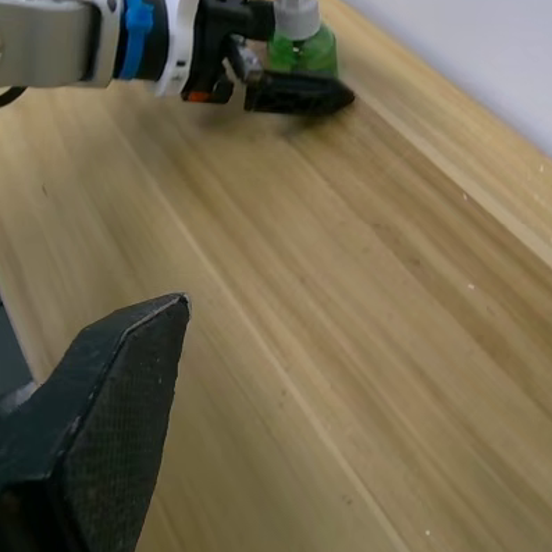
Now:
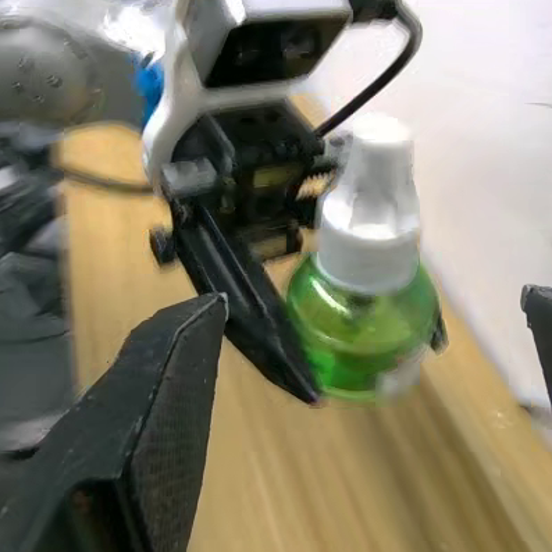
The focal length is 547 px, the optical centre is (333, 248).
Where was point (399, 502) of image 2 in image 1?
[485, 371]
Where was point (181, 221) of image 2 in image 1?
moved
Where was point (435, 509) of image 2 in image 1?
[536, 366]
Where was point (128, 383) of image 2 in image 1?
on the gripper
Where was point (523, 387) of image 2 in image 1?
out of view
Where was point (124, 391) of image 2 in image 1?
on the gripper
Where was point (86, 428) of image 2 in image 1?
on the gripper
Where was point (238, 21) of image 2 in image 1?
out of view
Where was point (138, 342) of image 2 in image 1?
on the gripper
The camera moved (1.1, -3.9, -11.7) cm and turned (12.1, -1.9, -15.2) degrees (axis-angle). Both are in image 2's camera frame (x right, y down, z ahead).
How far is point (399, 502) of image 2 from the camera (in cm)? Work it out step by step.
Match in image 1: (485, 371)
Lens distortion: small
With the camera's turn undone = (485, 371) rotated by (-12.1, 1.9, 15.2) degrees = (461, 544)
Disparity in x = 461 − 399 = 62 px
Pixels from centre = 461 − 333 = 128 px
Depth = (focal length × move right − pixels from centre × move ahead) / disparity = (547 × 1.1 − 128 × (-11.7)) / 62 = (601.7 − (-1497.6)) / 62 = 2099.3 / 62 = 33.9 cm
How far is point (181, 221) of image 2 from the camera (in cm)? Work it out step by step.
Match in image 1: it moved, so can't triangulate
Depth by eye ≈ 20.3 cm
